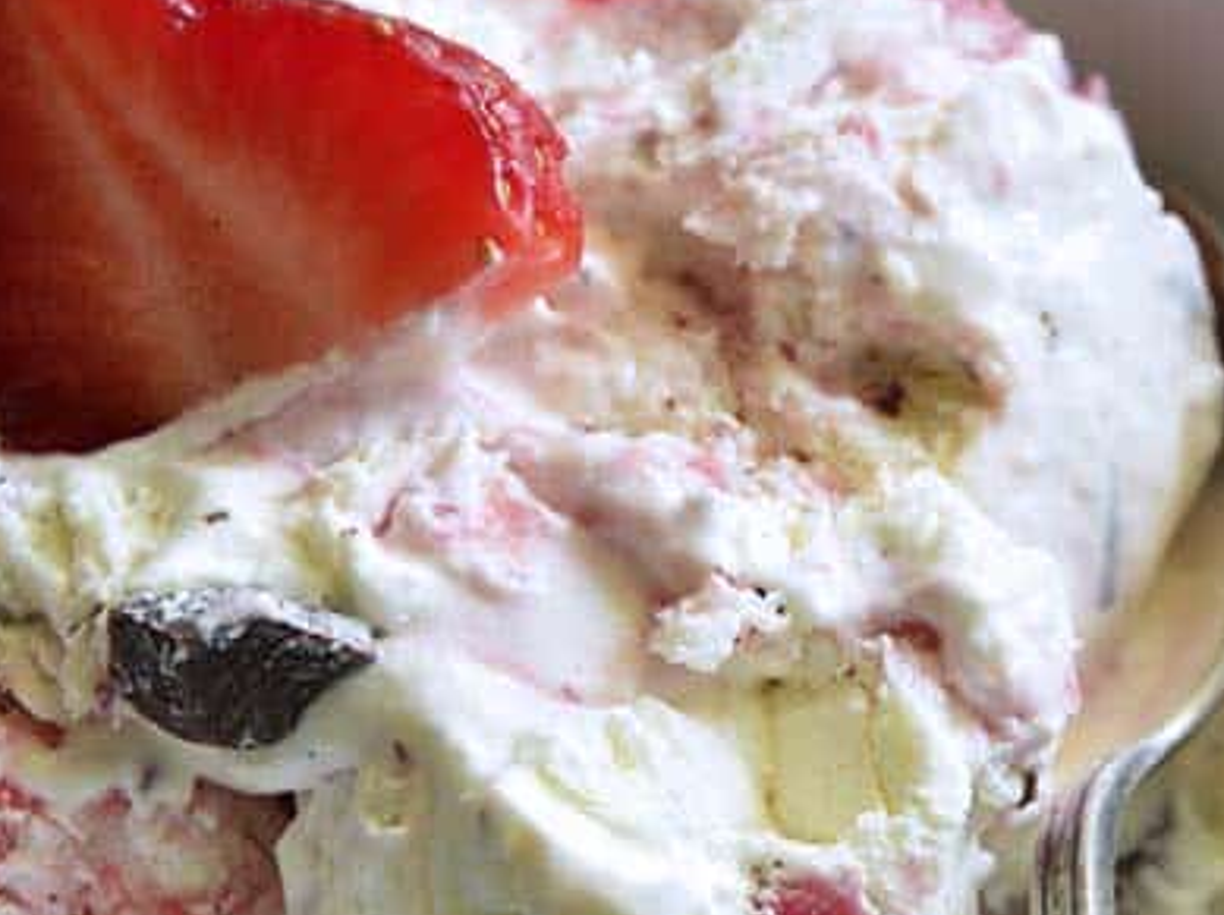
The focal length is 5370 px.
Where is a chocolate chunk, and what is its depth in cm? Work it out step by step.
Position in the image: (228, 665)
Endpoints: (105, 665), (363, 665)
Size in the image = 363 - 105 = 258 px
Actual size ≈ 1.7 cm
Depth = focal length · actual size / size in the image = 5370 · 1.7 / 258 = 35.4 cm
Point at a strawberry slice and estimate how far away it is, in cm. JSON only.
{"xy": [206, 171], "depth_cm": 37.7}
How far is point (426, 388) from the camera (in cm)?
37.3
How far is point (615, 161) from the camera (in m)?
0.389
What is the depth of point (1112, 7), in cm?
43.2
